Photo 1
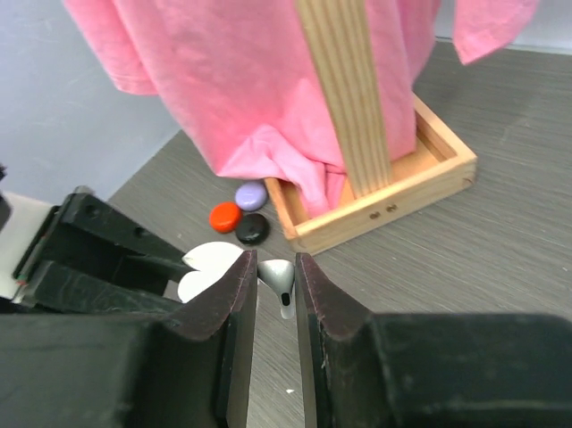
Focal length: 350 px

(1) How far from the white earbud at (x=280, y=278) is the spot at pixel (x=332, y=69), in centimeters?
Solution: 20 centimeters
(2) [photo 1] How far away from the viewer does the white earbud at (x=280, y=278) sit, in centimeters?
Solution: 14 centimeters
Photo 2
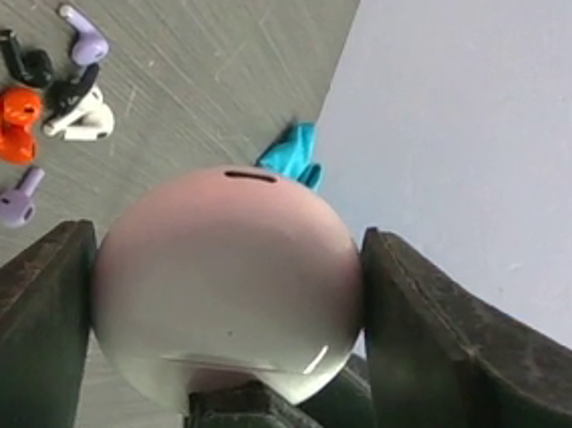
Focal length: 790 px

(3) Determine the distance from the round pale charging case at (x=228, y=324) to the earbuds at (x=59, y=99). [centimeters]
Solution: 22 centimeters
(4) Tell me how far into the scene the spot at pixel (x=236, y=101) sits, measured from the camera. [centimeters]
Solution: 55 centimeters
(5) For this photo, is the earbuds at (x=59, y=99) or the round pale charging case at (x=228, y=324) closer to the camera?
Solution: The round pale charging case
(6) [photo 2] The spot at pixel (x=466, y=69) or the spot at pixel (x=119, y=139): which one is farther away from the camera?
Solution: The spot at pixel (x=466, y=69)
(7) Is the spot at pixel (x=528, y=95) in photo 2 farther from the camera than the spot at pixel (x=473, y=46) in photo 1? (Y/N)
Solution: Y
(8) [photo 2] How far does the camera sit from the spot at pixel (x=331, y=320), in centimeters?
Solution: 14 centimeters
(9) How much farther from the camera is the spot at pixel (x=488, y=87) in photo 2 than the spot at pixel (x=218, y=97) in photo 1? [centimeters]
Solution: 36 centimeters
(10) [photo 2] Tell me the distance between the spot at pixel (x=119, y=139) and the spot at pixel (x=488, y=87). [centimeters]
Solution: 51 centimeters
